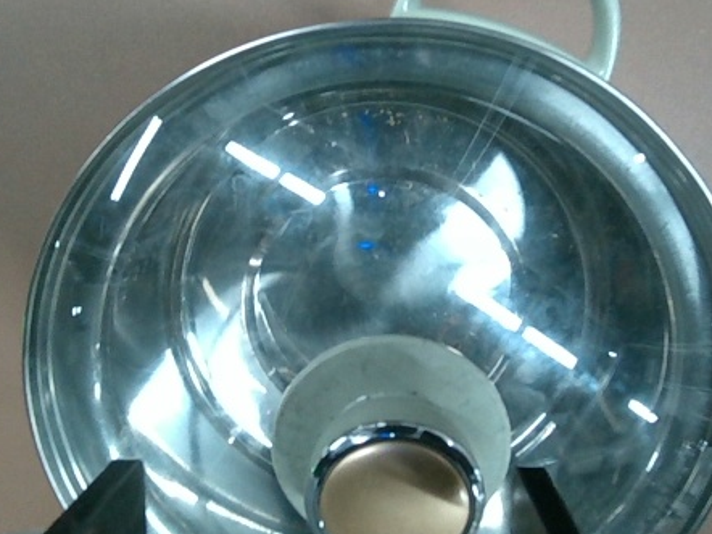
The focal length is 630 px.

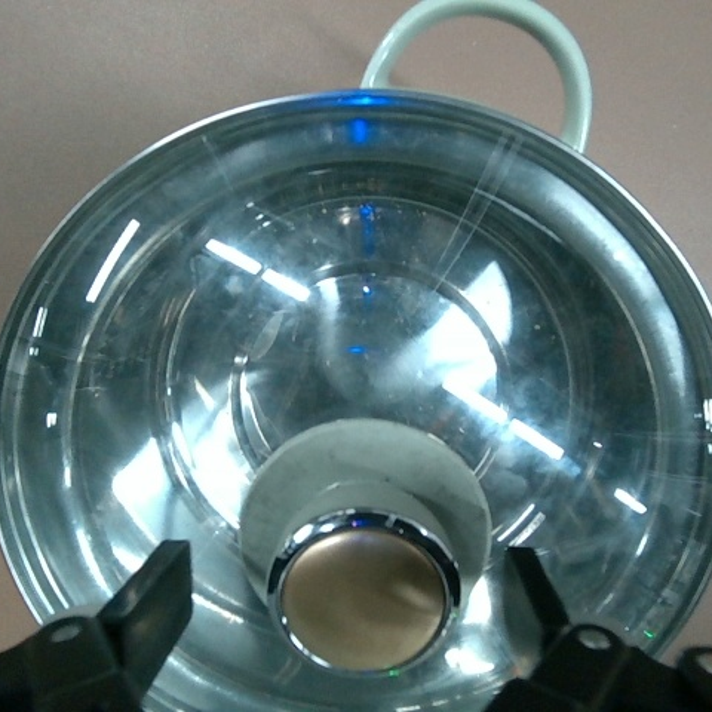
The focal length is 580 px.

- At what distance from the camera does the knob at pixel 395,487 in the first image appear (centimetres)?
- 14.7 cm
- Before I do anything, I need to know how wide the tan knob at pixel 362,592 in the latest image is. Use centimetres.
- 3.7 cm
